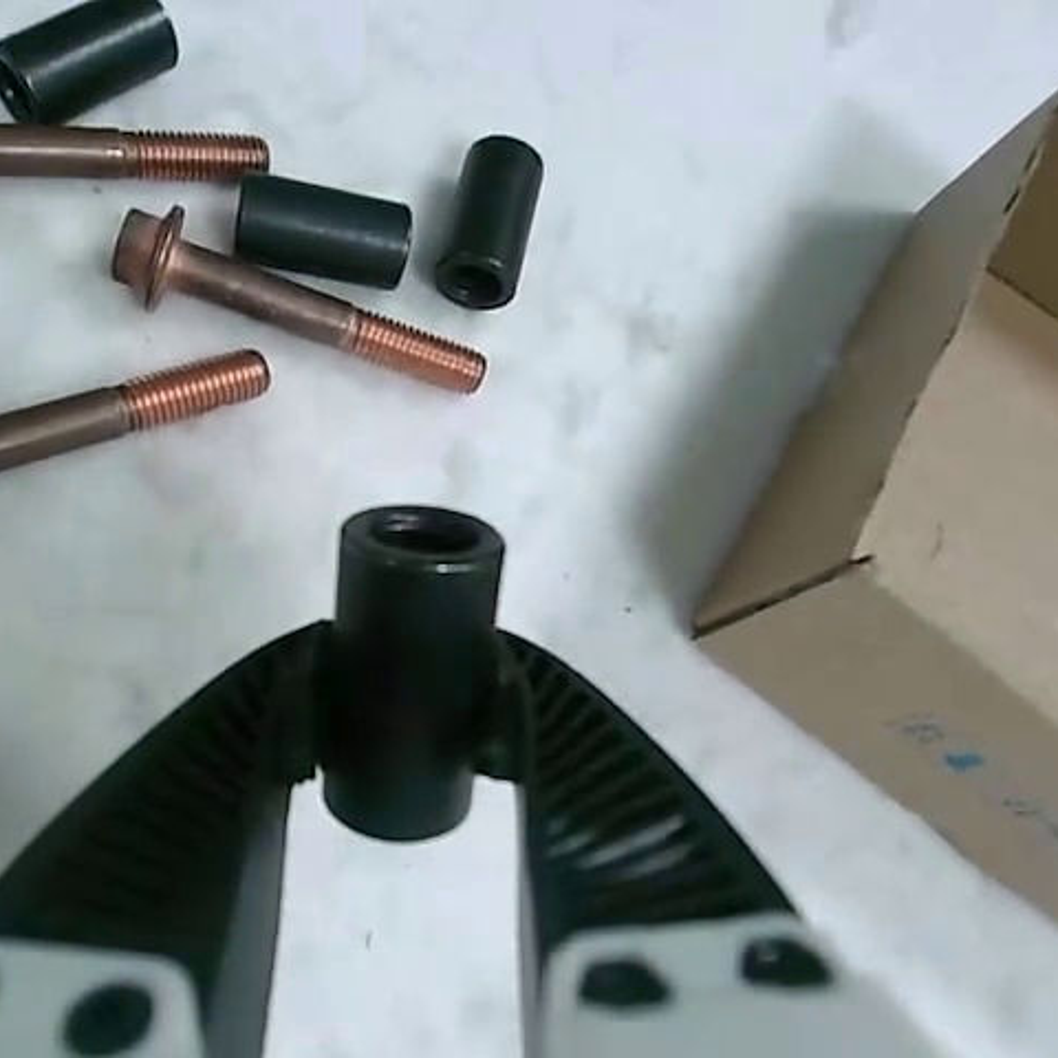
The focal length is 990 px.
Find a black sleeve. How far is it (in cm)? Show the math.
Pixel: (417, 640)
Edges: (411, 505), (411, 840)
Apparent span = 840 - 505 = 335 px
Physical span ≈ 4.2 cm
Distance from the camera = focal length * physical span / apparent span = 990 * 4.2 / 335 = 12.4 cm
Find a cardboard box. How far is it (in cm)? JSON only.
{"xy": [966, 530], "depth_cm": 22.5}
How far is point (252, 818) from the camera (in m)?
0.097
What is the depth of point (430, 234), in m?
0.217
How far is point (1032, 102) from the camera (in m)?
0.289
